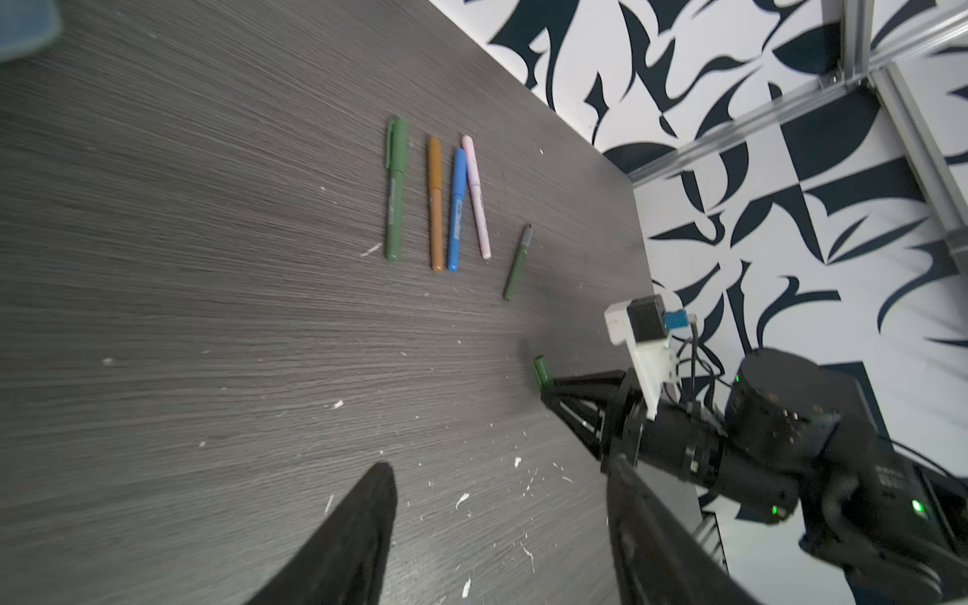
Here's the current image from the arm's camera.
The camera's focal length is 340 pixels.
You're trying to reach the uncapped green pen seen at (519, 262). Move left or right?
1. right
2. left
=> 1. right
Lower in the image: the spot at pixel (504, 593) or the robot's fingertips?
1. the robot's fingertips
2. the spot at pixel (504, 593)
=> 2. the spot at pixel (504, 593)
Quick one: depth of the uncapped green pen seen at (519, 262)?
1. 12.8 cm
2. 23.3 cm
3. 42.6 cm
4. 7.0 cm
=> 3. 42.6 cm
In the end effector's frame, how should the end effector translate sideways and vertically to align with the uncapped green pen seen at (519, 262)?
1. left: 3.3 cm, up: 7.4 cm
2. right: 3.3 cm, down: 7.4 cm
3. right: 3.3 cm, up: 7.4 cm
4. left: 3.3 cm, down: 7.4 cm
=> 2. right: 3.3 cm, down: 7.4 cm
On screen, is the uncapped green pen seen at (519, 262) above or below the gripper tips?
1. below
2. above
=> 2. above
